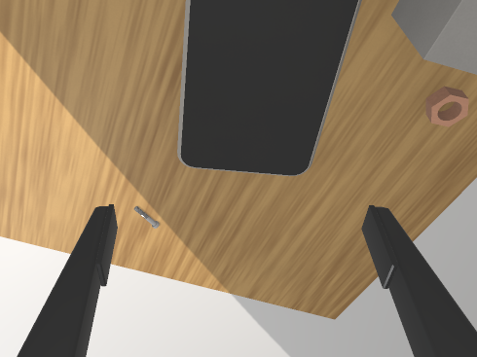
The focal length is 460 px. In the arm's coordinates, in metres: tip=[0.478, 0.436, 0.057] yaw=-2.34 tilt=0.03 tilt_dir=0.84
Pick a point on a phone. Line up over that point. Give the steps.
Phone: at (264, 53)
Spot straight below the gripper: (233, 49)
Error right in the picture ≈ 0.014 m
Error up in the picture ≈ -0.002 m
Picture right, in the arm's axes = (cos(yaw), sin(yaw)) = (cos(-2.34), sin(-2.34)) = (-0.696, -0.718)
Picture up, in the arm's axes = (-sin(yaw), cos(yaw)) = (0.718, -0.696)
Move = error right × picture right + error up × picture up = 0.014 × (-0.696, -0.718) + (-0.002) × (0.718, -0.696) = (-0.011, -0.009) m
New position = tip + move = (0.478, 0.436) + (-0.011, -0.009) = (0.467, 0.427) m
Length of the move = √((-0.011)² + (-0.009)²) = 0.014 m
Lined up to begin with (within 0.02 m)? 0.014 < 0.02, so yes
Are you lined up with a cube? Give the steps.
Cube: at (455, 10)
Spot straight below the gripper: (233, 49)
Error right in the picture ≈ 0.072 m
Error up in the picture ≈ 0.031 m
Picture right, in the arm's axes = (cos(yaw), sin(yaw)) = (cos(-2.34), sin(-2.34)) = (-0.696, -0.718)
Picture up, in the arm's axes = (-sin(yaw), cos(yaw)) = (0.718, -0.696)
Move = error right × picture right + error up × picture up = 0.072 × (-0.696, -0.718) + 0.031 × (0.718, -0.696) = (-0.028, -0.073) m
New position = tip + move = (0.478, 0.436) + (-0.028, -0.073) = (0.450, 0.363) m
Length of the move = √((-0.028)² + (-0.073)²) = 0.078 m
Lined up (within 0.02 m)? 0.078 ≥ 0.02, so no
